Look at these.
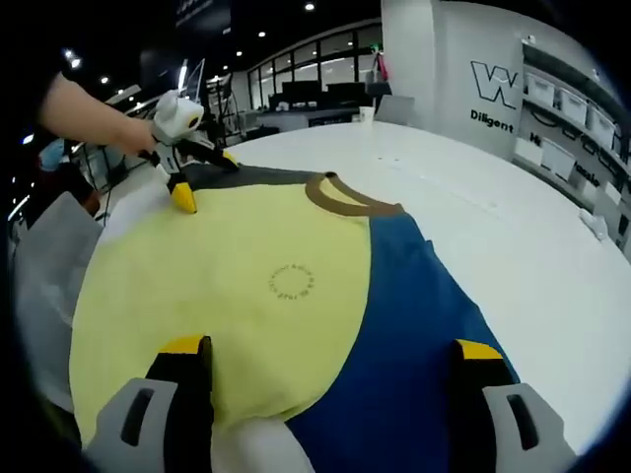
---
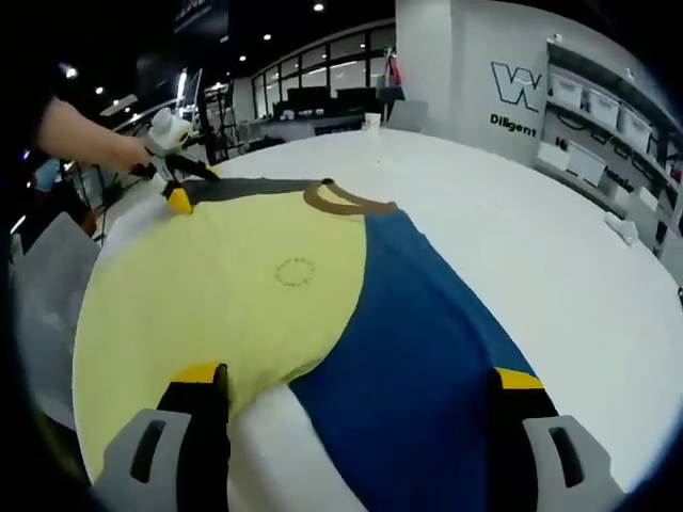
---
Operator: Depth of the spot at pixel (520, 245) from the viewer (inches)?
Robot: Maybe 8.4 inches.
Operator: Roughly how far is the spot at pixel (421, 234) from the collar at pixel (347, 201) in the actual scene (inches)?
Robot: 4.2 inches or so.
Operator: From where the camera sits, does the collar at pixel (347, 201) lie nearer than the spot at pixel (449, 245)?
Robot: No.
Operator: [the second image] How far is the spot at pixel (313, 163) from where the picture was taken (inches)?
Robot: Maybe 17.4 inches.
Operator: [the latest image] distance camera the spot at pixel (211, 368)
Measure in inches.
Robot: Depth: 3.5 inches.
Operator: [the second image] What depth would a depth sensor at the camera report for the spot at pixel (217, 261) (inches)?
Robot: Around 7.7 inches.
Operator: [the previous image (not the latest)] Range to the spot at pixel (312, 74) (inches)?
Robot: Somewhere near 137.6 inches.
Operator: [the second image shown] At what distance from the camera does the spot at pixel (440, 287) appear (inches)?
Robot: About 6.5 inches from the camera.
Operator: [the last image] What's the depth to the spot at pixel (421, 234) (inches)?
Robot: Close to 8.8 inches.
